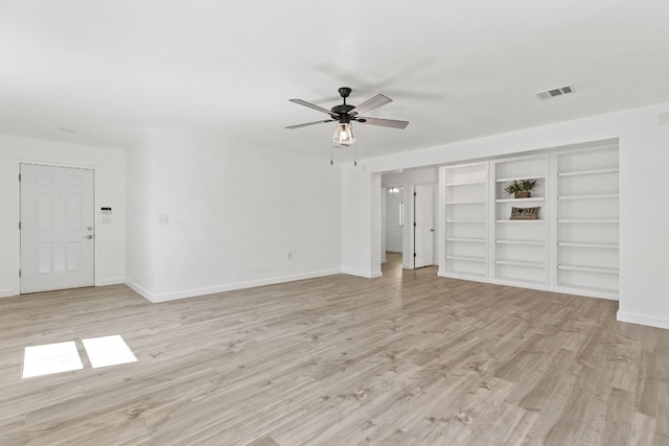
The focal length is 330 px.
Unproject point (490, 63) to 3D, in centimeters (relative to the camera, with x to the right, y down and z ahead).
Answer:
(131, -134, 281)

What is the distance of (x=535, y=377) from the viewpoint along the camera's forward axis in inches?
101

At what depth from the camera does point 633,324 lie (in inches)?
152

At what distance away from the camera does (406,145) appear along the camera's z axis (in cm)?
579

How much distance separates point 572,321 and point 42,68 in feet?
19.7

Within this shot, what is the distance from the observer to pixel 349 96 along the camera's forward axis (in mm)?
3498

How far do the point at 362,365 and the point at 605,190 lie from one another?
5.02 meters

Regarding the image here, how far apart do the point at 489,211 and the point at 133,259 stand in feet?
21.4

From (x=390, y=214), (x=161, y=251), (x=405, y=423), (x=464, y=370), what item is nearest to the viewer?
(x=405, y=423)

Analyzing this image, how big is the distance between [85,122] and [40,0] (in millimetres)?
2970

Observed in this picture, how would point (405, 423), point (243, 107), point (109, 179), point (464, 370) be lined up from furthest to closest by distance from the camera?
point (109, 179), point (243, 107), point (464, 370), point (405, 423)

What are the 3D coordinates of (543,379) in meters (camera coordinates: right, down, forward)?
(1.58, 1.19, 2.54)

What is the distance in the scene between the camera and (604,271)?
16.8 feet

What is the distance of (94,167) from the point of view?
595cm

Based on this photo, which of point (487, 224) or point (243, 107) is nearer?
point (243, 107)

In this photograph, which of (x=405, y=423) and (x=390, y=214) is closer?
(x=405, y=423)

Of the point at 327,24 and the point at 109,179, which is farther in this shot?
the point at 109,179

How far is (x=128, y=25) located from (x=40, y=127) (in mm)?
3757

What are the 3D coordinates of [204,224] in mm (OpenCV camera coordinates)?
(-2068, 17, 5312)

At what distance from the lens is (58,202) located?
5.65 meters

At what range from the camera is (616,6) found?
206cm

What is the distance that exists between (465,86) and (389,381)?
2788 mm

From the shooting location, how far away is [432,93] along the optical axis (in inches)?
136
